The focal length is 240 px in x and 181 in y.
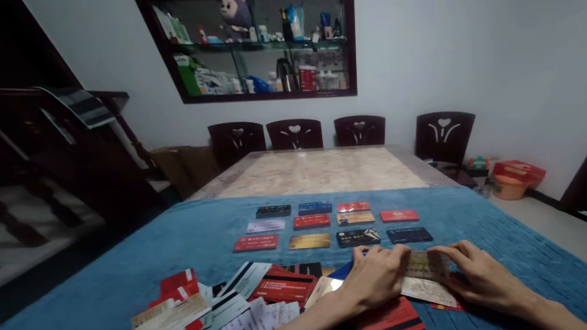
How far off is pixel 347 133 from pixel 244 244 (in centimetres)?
164.4

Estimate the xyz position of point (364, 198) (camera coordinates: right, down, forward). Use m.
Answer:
(0.206, 0.128, 0.663)

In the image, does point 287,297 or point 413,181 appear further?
point 413,181

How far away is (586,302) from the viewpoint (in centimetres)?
21.3

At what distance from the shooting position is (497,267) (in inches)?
9.59

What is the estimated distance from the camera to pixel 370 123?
1.92 meters

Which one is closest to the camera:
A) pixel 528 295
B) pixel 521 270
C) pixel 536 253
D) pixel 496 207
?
pixel 528 295

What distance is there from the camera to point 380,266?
0.27 metres

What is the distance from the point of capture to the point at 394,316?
249 mm

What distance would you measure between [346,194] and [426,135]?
4.743 ft

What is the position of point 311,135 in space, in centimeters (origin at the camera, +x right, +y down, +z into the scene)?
(15.0, -30.3, 196.7)

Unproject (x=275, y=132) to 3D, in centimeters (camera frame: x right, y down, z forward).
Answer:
(-12.5, -33.0, 204.3)

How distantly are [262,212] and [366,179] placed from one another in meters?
0.42

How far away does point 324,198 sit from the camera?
709 millimetres

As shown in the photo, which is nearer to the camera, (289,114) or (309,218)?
(309,218)

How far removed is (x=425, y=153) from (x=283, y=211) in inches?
63.55

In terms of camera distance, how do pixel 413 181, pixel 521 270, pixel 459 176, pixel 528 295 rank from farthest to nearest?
pixel 459 176, pixel 413 181, pixel 521 270, pixel 528 295

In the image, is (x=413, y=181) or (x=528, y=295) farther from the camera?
(x=413, y=181)

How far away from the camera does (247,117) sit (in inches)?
82.52

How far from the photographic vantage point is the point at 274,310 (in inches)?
11.76

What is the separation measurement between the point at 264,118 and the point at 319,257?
1784mm

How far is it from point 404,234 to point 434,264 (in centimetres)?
14.2

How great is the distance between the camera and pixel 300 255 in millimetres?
437
